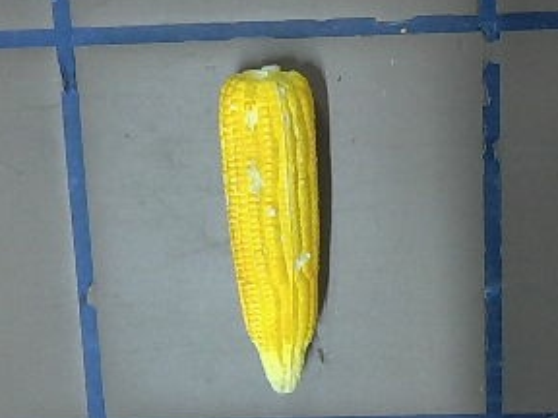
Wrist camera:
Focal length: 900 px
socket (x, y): not in frame
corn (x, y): (272, 225)
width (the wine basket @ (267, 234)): no wine basket in this image
